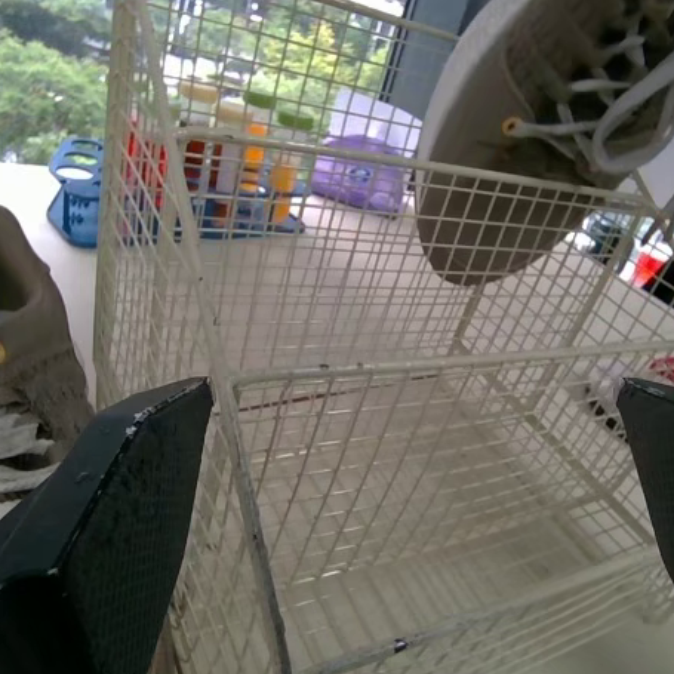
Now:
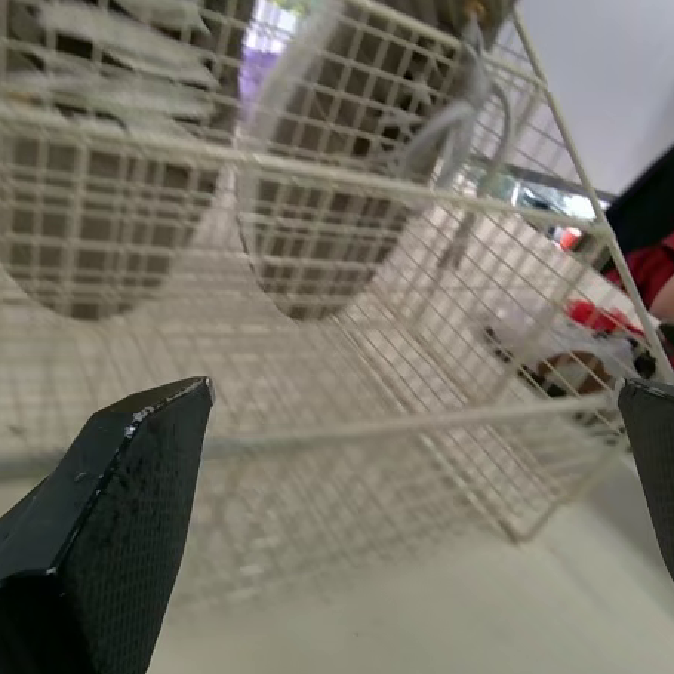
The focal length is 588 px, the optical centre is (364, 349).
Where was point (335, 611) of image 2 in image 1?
out of view
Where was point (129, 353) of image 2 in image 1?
[289, 463]
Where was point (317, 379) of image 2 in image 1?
[448, 471]
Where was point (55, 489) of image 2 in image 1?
on the gripper
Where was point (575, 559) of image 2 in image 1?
out of view
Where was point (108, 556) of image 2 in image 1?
on the gripper
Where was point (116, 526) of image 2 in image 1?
on the gripper
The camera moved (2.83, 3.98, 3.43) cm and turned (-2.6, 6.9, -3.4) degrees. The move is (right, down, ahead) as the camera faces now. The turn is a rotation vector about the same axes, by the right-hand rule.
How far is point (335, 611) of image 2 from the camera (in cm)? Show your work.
Match in image 1: out of view, so can't triangulate
Depth ≈ 20.7 cm
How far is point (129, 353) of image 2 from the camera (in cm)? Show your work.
Match in image 1: (289, 463)
Lens distortion: small
With the camera's turn undone = (289, 463) rotated by (2.6, -6.9, 3.4) degrees = (210, 431)
Shift in x = 210 - 129 = 81 px
Pixels from centre = 210 - 364 = -154 px
Depth = (focal length · move right - pixels from centre · move ahead) / shift = (588 · 2.83 - (-154) · 3.43) / 81 = (1664.04 - (-528.22)) / 81 = 2192.26 / 81 = 27.1 cm
